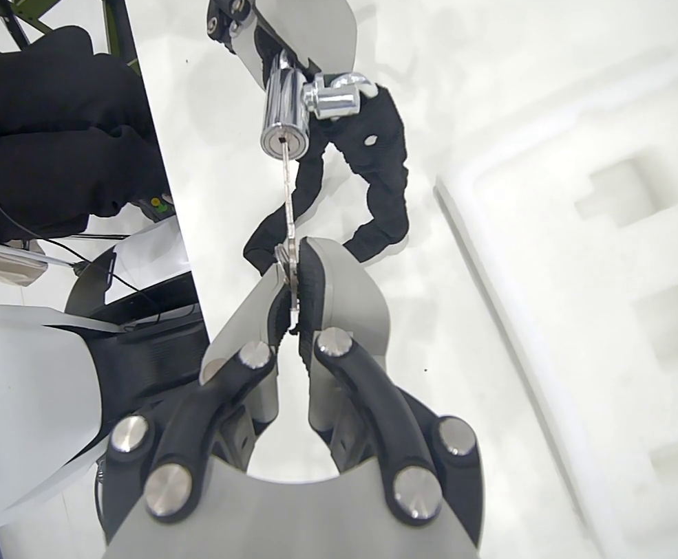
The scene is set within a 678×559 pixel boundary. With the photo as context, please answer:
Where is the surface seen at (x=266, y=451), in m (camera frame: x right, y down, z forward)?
(-0.076, 0.175, 0.332)

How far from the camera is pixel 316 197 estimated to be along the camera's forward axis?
314mm

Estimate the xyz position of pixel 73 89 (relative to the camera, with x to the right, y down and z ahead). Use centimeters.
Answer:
(-47.8, -34.4, 51.5)

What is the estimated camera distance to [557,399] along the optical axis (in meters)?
0.232

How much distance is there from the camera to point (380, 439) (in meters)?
0.068

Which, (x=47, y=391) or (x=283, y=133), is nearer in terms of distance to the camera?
(x=283, y=133)

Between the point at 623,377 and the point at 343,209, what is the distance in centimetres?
24.0

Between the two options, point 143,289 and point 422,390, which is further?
point 143,289

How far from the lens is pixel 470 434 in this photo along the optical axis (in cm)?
7.5

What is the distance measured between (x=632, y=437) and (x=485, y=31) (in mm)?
324

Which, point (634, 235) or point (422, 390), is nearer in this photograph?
point (634, 235)

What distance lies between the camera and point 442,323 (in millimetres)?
286

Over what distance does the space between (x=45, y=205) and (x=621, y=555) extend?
829 mm

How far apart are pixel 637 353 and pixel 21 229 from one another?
0.867 m

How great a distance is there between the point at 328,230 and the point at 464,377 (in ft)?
0.567

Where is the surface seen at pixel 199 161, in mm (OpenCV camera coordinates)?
(-161, -134, 353)

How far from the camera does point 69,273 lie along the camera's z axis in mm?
1203

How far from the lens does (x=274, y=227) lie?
313mm

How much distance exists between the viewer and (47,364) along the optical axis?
1.064 feet

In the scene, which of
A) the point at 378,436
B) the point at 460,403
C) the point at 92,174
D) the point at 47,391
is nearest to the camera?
the point at 378,436

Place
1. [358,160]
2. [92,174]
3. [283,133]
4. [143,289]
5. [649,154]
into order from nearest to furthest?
[283,133] → [358,160] → [649,154] → [92,174] → [143,289]

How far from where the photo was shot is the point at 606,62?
9.71 inches
